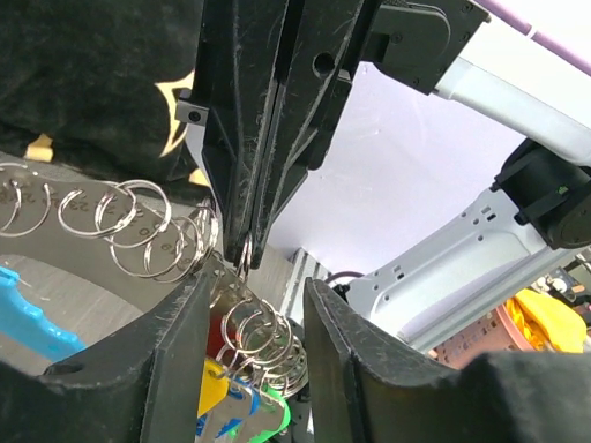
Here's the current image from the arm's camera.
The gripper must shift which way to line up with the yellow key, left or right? Left.
